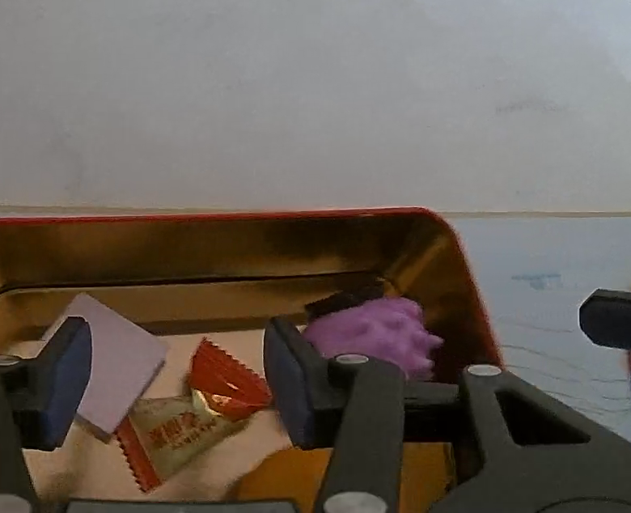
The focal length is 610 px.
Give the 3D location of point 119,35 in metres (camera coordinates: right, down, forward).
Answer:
(-0.111, -0.128, 0.320)

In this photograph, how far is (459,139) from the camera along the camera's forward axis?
36.1 centimetres

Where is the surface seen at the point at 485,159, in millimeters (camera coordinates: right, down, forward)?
(107, -56, 360)

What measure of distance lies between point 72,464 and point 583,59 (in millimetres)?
486

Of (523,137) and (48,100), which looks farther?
(523,137)

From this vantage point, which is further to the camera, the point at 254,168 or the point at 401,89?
the point at 401,89

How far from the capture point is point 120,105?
0.29 m

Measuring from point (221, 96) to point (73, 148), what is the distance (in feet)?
0.29

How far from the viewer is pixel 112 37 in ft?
1.04

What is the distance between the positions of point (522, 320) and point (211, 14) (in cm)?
25.6

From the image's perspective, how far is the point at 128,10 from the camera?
0.33m

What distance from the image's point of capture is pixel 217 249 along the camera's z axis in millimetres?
223

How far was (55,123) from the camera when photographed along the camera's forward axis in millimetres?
275

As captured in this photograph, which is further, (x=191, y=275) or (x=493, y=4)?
(x=493, y=4)

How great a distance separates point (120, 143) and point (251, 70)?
0.10m

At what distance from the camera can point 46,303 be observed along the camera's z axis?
222mm

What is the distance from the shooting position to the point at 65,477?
19.7 cm

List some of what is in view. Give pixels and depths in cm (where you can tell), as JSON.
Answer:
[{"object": "orange", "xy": [273, 476], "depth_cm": 17.9}, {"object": "red tin", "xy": [208, 214]}, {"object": "purple spiky toy", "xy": [370, 336], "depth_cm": 21.2}]
